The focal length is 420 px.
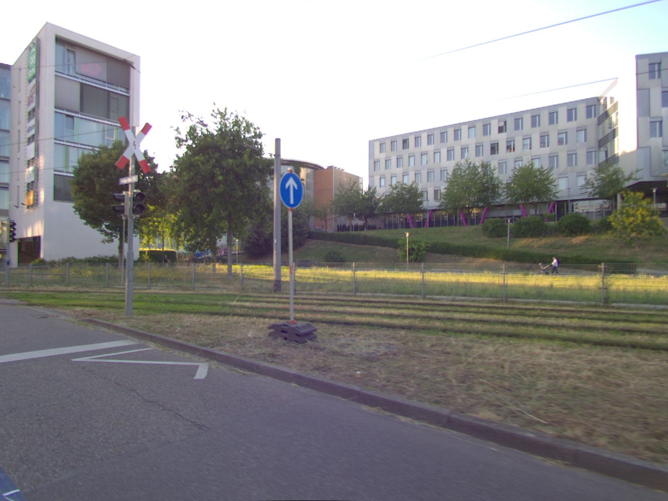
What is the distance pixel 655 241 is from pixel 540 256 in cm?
1173

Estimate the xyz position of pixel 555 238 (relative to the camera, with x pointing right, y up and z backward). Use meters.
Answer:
(26.59, 1.41, -52.08)

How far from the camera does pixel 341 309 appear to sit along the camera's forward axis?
11845 millimetres

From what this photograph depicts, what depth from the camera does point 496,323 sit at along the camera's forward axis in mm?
8808

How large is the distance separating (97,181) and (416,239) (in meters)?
45.1

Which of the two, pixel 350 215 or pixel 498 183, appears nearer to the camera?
pixel 498 183

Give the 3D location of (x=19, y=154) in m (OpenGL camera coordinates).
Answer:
(-36.20, 10.73, -45.76)

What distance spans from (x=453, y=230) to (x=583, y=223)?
1677 cm

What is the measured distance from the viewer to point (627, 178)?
181ft

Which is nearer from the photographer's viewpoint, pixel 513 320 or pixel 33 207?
pixel 513 320

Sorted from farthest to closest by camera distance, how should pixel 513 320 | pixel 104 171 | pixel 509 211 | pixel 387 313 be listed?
pixel 509 211 → pixel 104 171 → pixel 387 313 → pixel 513 320

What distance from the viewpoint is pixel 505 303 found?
43.1ft

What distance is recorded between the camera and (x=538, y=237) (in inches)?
2093

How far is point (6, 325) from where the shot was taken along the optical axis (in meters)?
9.12

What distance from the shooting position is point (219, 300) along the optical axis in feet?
46.8

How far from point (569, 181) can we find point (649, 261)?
33.3 m

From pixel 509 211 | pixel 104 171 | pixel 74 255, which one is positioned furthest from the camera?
pixel 509 211

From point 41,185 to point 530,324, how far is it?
152 feet

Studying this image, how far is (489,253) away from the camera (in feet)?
165

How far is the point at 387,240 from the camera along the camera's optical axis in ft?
202

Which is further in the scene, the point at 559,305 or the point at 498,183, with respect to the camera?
the point at 498,183

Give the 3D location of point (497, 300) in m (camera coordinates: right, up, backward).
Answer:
(5.19, -1.56, -13.63)

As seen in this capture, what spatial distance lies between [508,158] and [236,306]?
7609 cm
